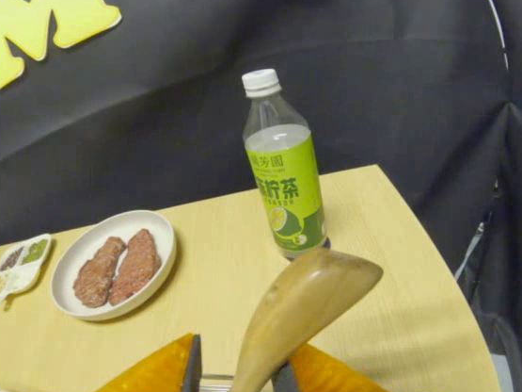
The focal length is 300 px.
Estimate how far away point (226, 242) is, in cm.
40.0
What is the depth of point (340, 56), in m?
0.449
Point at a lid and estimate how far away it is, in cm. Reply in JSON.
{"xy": [261, 84], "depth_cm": 22.9}
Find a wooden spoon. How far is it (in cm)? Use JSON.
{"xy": [328, 277], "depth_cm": 8.7}
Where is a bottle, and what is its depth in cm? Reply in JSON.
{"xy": [278, 145], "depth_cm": 25.1}
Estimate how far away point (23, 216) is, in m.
0.694
